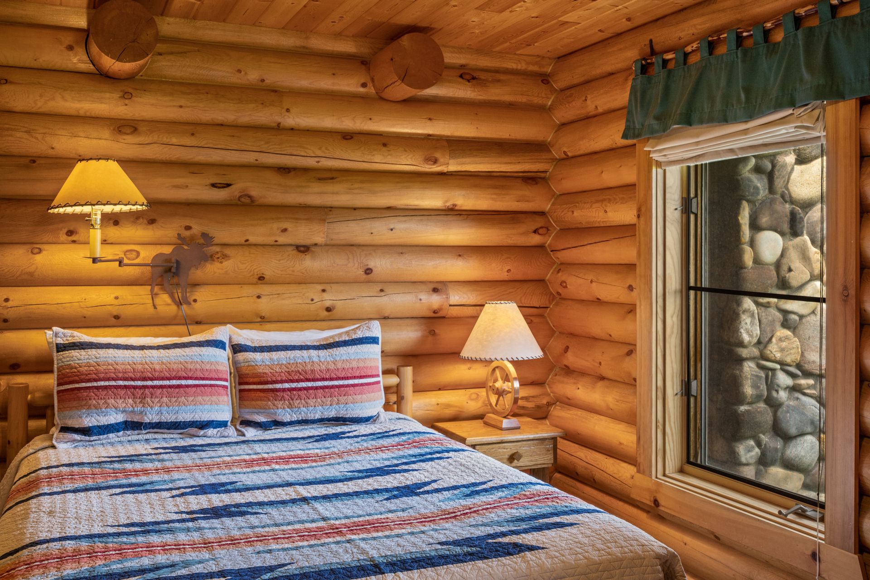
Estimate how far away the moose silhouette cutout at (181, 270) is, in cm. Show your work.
Edges: (184, 237), (154, 308)
Physical size ≈ 36.5 cm
Apparent size = √((184 − 154)² + (308 − 237)²) = 77 px
Focal length ≈ 740 px
Distance = focal length × physical size ÷ apparent size = 740 × 36.5 ÷ 77 = 350.8 cm
